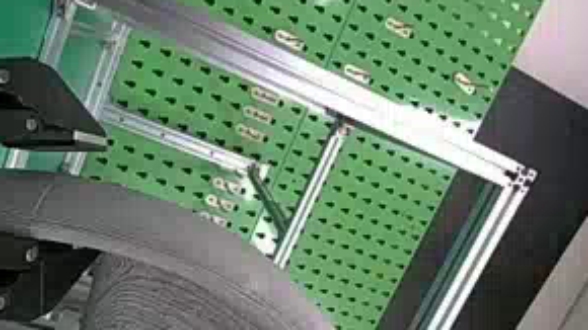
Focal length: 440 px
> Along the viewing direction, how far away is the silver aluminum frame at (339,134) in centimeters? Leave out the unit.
69.6
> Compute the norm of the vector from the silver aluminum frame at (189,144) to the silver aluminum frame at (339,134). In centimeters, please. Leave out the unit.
49.1
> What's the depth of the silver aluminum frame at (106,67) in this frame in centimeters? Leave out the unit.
98.1
